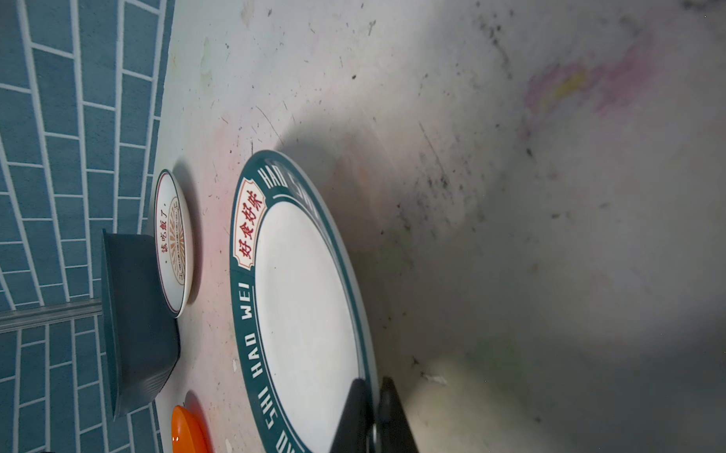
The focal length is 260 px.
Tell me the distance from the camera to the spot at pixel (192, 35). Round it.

approximately 0.31 m

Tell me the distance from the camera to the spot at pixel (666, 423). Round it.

approximately 0.06 m

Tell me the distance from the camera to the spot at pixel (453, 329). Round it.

approximately 0.10 m

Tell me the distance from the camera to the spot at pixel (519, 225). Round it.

approximately 0.08 m

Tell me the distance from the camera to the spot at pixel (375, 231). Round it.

approximately 0.13 m

